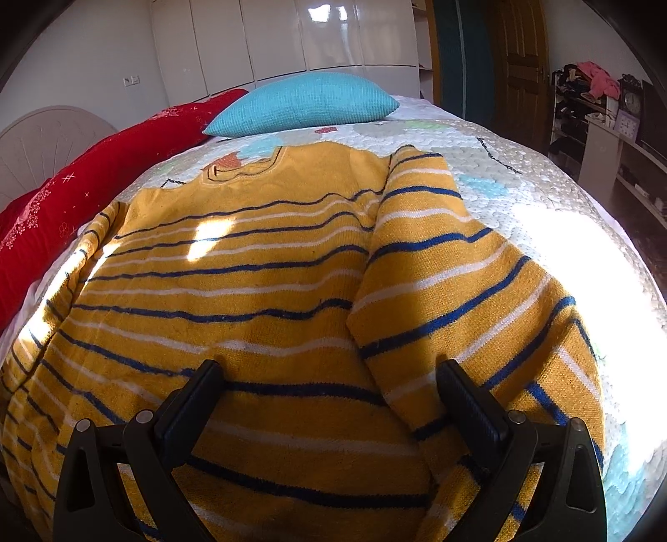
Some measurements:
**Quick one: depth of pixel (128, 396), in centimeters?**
9.0 centimeters.

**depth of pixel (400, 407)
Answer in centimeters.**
It's roughly 8.6 centimeters from the lens.

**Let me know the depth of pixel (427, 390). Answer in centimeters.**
Its depth is about 8.9 centimeters.

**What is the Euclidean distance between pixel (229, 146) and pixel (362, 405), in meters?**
They're about 0.526 meters apart.

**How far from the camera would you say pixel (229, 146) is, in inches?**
17.3 inches.

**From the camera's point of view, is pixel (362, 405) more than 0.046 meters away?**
yep

